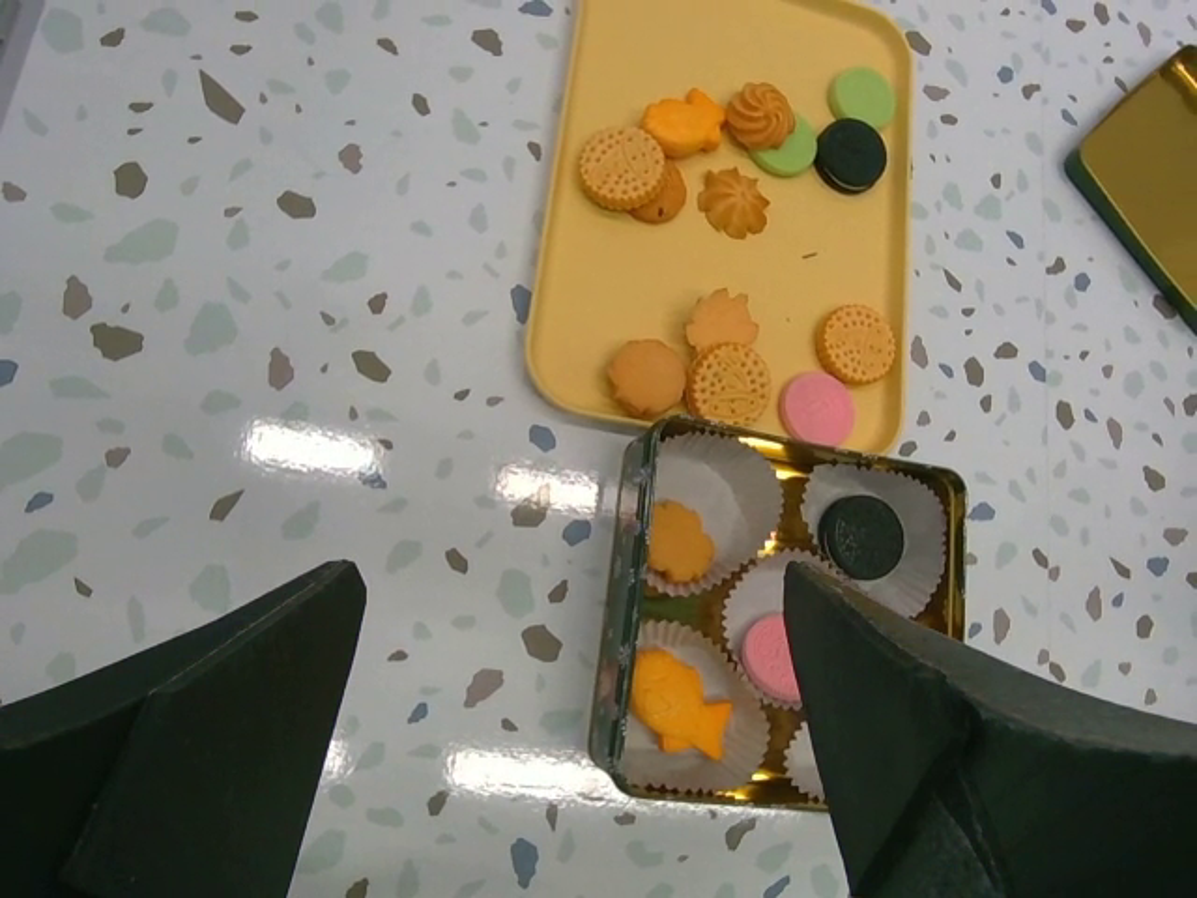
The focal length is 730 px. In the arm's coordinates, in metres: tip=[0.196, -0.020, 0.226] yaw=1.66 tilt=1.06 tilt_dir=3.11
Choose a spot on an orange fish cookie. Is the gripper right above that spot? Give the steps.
Orange fish cookie: at (670, 706)
Spot straight below the gripper: (486, 593)
Error right in the image ~ 0.086 m
Error up in the image ~ -0.052 m
Image right, in the arm's axes = (cos(yaw), sin(yaw)) = (cos(1.66), sin(1.66)) = (-0.089, 0.996)
Image up, in the arm's axes = (-sin(yaw), cos(yaw)) = (-0.996, -0.089)
Move = error right * image right + error up * image up = 0.086 * (-0.089, 0.996) + (-0.052) * (-0.996, -0.089) = (0.044, 0.090) m
Goal = tip + move = (0.196, -0.020) + (0.044, 0.090) = (0.240, 0.070) m
Distance to move = sqrt(0.044**2 + 0.090**2) = 0.100 m
Lined up (within 0.02 m)? 0.100 >= 0.02, so no
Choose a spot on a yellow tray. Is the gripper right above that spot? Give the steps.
Yellow tray: at (621, 279)
Spot straight below the gripper: (486, 593)
Error right in the image ~ 0.066 m
Error up in the image ~ 0.171 m
Image right, in the arm's axes = (cos(yaw), sin(yaw)) = (cos(1.66), sin(1.66)) = (-0.089, 0.996)
Image up, in the arm's axes = (-sin(yaw), cos(yaw)) = (-0.996, -0.089)
Move = error right * image right + error up * image up = 0.066 * (-0.089, 0.996) + 0.171 * (-0.996, -0.089) = (-0.176, 0.051) m
Goal = tip + move = (0.196, -0.020) + (-0.176, 0.051) = (0.020, 0.031) m
Distance to move = sqrt((-0.176)**2 + 0.051**2) = 0.183 m
Lined up (within 0.02 m)? 0.183 >= 0.02, so no
